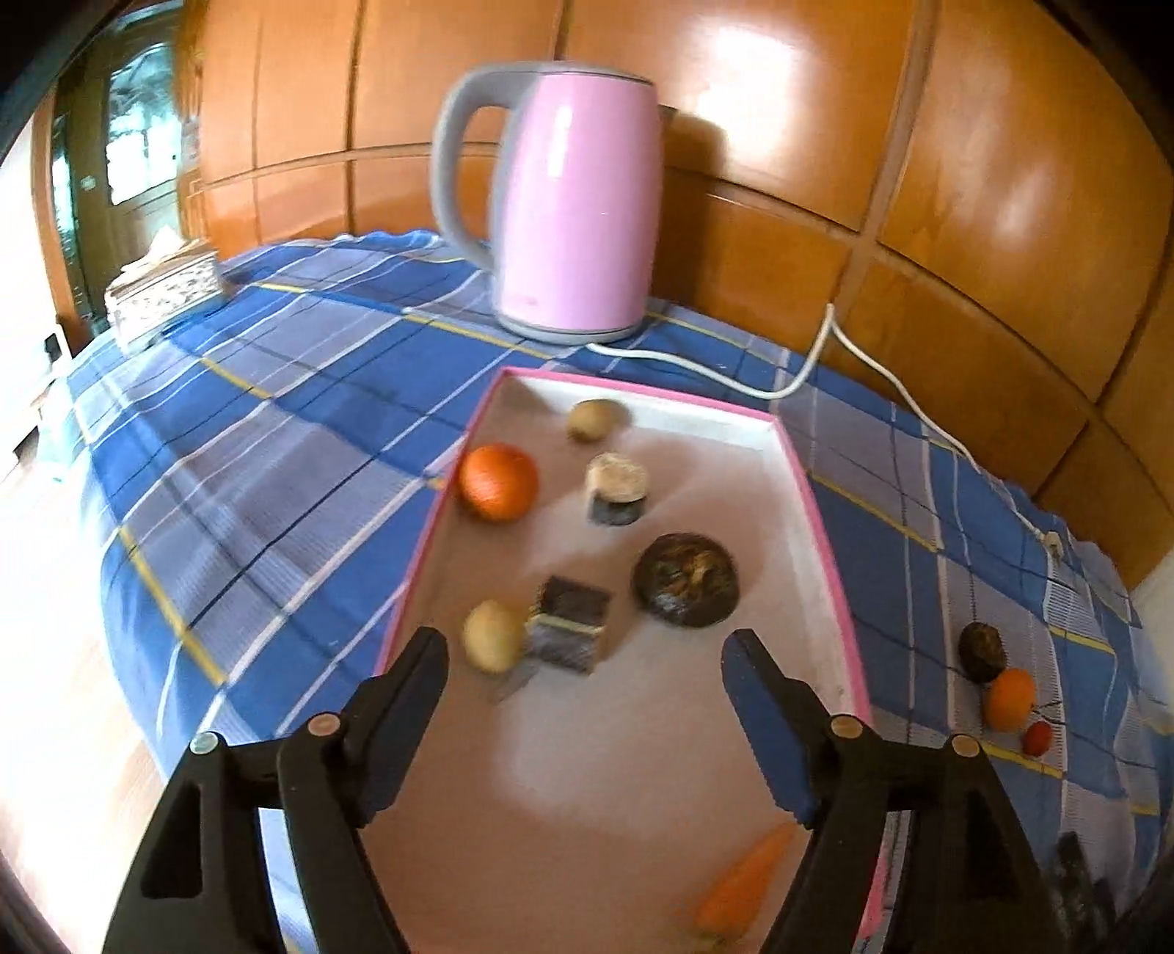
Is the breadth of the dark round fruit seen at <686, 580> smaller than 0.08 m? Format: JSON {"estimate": true}
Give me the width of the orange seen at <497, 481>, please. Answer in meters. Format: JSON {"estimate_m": 0.039}
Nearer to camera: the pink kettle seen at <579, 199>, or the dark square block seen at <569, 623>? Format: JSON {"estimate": "dark square block"}
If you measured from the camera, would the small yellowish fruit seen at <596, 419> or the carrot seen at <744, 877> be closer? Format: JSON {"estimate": "carrot"}
